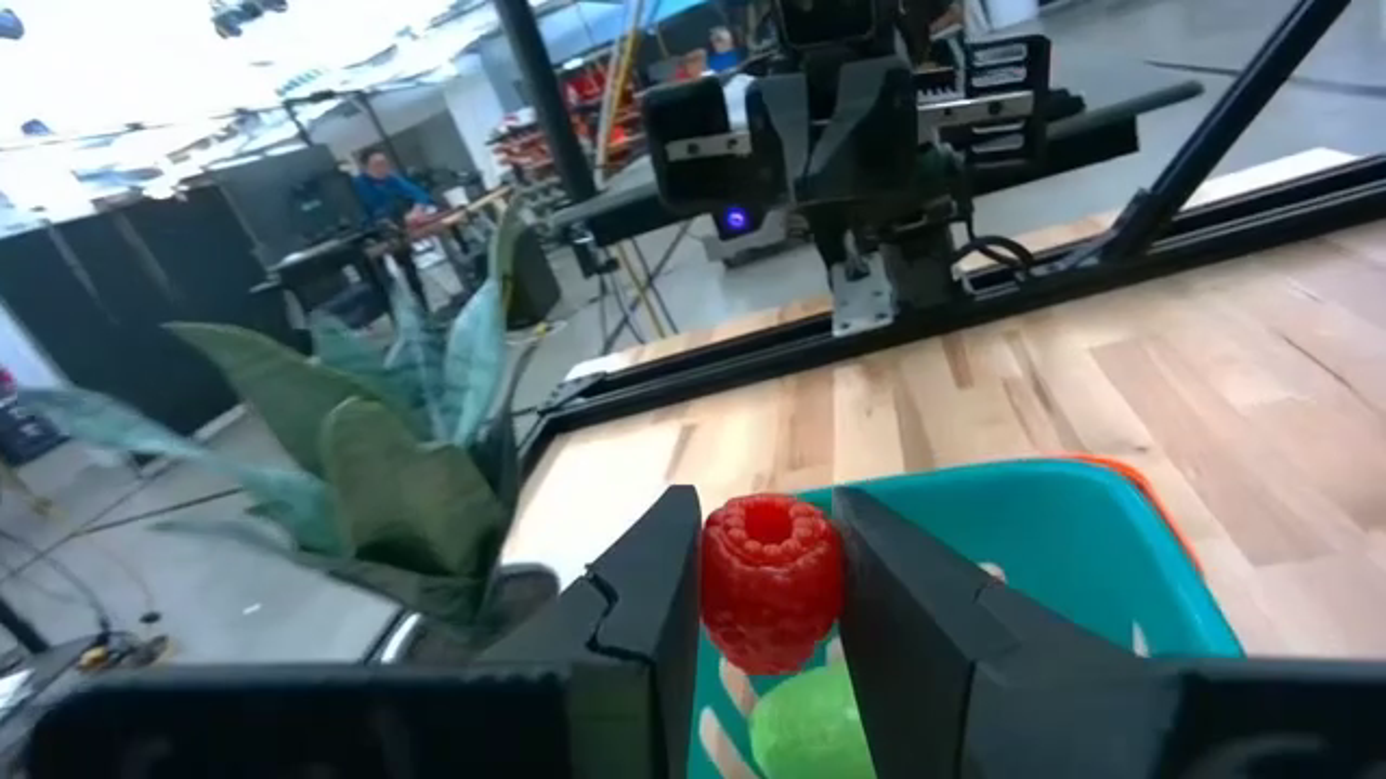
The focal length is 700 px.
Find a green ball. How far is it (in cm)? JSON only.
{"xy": [806, 721], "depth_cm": 26.0}
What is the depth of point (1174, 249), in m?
0.528
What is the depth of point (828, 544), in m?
0.095
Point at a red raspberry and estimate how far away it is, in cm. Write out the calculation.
Location: (772, 542)
Endpoints: (772, 494), (772, 674)
Size in the image = 674 - 494 = 180 px
Real size ≈ 2.5 cm
Depth = focal length × real size / size in the image = 700 × 2.5 / 180 = 9.7 cm
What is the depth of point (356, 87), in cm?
402.0
